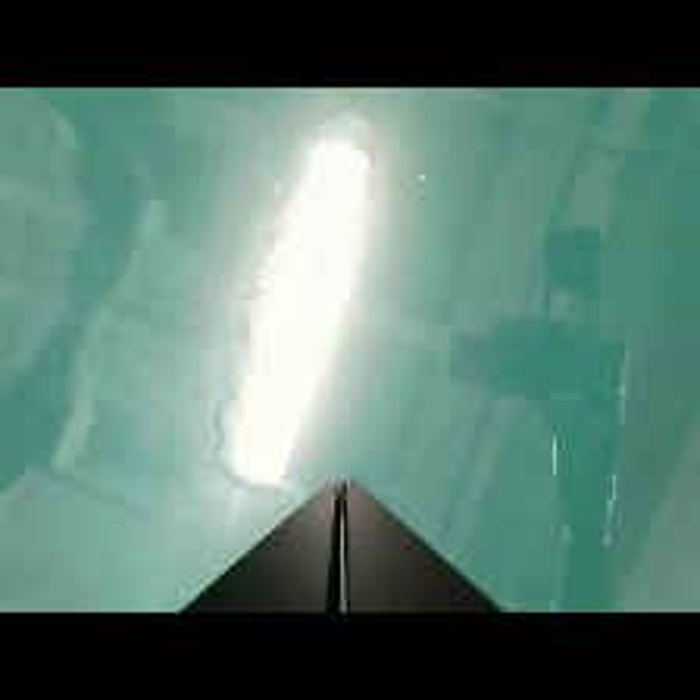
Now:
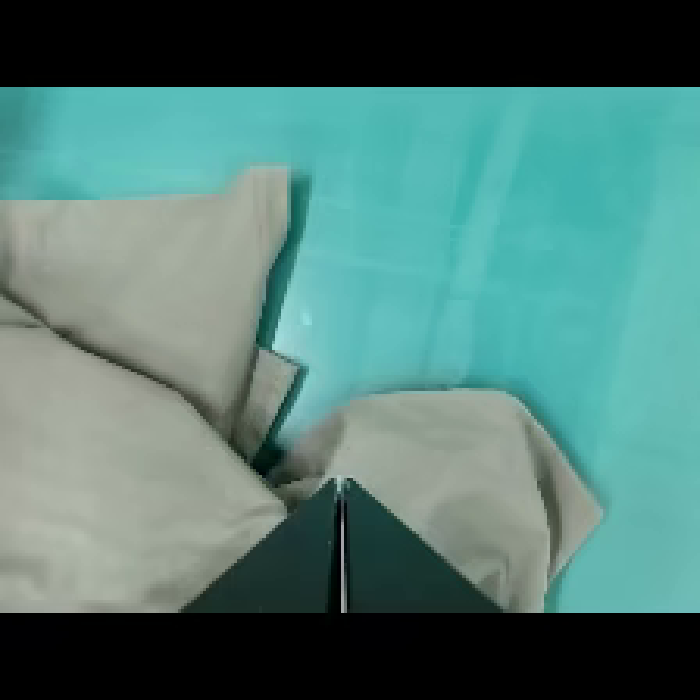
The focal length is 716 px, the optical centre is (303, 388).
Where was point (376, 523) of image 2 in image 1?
on the gripper
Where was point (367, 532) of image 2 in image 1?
on the gripper
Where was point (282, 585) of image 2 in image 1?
on the gripper
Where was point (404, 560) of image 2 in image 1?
on the gripper
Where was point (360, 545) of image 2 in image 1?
on the gripper
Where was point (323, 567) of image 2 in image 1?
on the gripper
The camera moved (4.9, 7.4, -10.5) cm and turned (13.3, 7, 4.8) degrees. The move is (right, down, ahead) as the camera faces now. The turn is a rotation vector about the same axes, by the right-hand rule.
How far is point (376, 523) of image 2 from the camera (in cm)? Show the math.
In image 1: it moves with the camera, so can't triangulate
Estimated depth ≈ 14.2 cm
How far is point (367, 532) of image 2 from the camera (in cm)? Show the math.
In image 1: it moves with the camera, so can't triangulate
Estimated depth ≈ 13.9 cm
